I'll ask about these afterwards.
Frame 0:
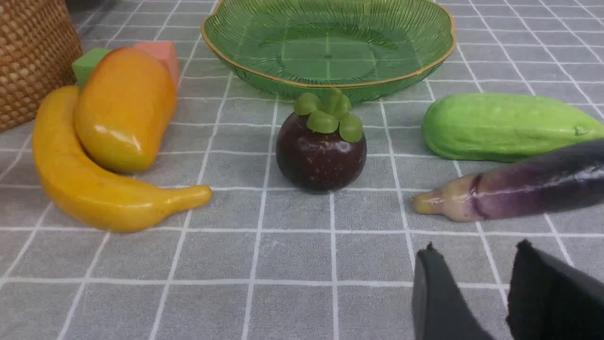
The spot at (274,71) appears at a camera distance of 431 millimetres.
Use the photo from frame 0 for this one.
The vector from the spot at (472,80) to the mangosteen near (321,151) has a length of 229 millimetres.
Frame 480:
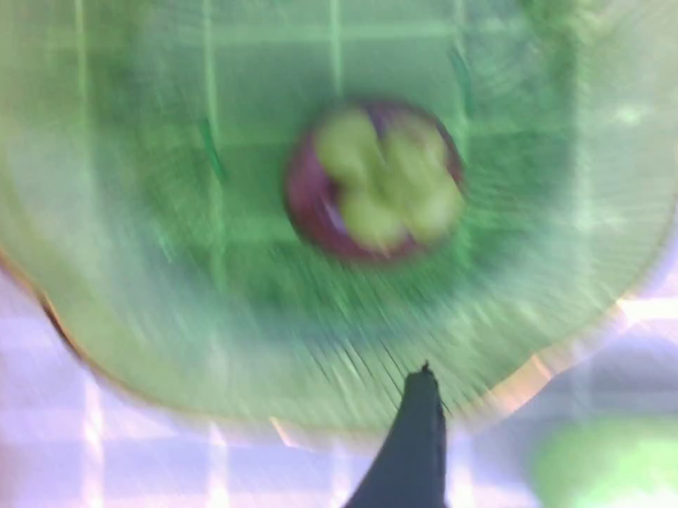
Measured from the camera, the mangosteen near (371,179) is 224 millimetres away.
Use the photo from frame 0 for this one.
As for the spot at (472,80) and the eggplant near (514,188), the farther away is the spot at (472,80).
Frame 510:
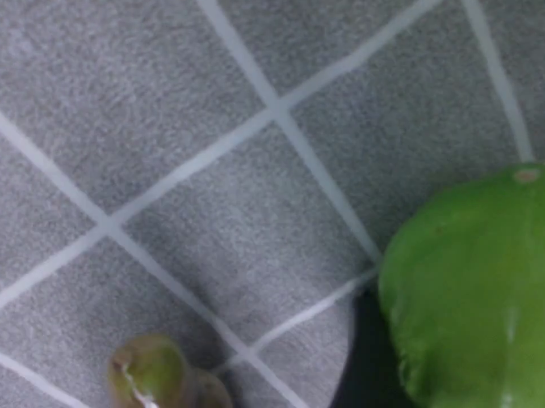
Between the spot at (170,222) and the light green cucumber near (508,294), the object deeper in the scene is the spot at (170,222).
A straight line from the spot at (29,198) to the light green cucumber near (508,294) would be 86 millimetres long.
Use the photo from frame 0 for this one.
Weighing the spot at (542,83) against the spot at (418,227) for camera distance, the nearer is the spot at (418,227).
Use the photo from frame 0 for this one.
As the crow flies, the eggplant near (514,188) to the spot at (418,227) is 63 millimetres.
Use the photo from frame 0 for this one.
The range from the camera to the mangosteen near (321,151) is 270 millimetres.
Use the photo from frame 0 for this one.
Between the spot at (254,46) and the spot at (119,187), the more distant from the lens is the spot at (254,46).
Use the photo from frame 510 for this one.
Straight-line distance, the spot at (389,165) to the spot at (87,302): 71 millimetres.
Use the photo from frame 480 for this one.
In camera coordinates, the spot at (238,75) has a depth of 253 millimetres.
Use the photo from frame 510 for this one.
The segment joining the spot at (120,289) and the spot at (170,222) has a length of 19 millimetres.
